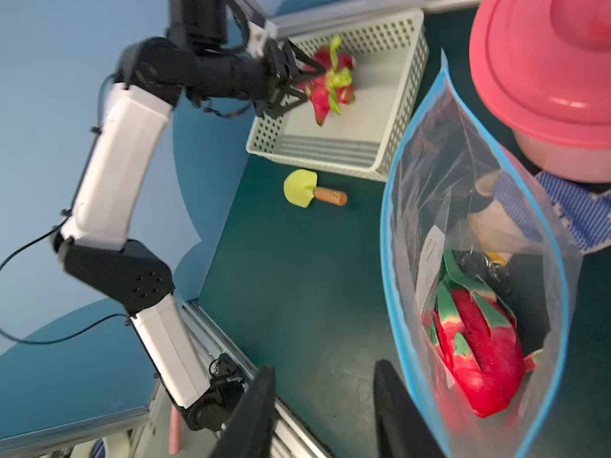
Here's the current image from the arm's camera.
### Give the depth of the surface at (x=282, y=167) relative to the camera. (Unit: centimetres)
69.2 centimetres

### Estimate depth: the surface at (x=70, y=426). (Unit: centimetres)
68.8 centimetres

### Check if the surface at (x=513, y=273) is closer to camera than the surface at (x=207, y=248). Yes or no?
yes

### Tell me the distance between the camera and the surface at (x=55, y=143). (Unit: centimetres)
54.9 centimetres

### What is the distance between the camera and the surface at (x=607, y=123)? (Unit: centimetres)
20.4 centimetres

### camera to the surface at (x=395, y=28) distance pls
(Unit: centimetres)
50.2 centimetres

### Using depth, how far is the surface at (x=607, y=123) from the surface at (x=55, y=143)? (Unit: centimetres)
76.8 centimetres

